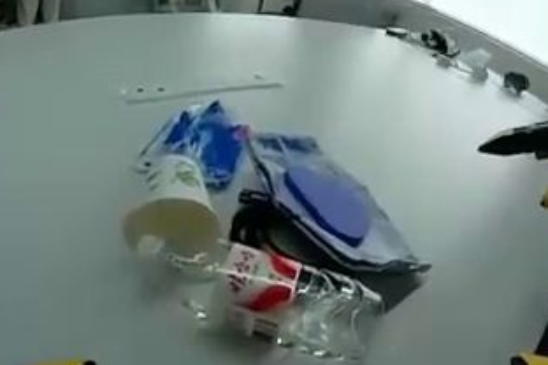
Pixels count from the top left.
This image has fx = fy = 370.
To bring the plastic bottle to the paper cup, should the robot move it toward the left or the right side of the image?
=> left
If the fingers spread to 2 centimetres, is the plastic bottle too wide for them?
=> Yes.
If the robot picked up the paper cup, which way would it have to carry it in the image to reach the plastic bottle, down or up?
=> down
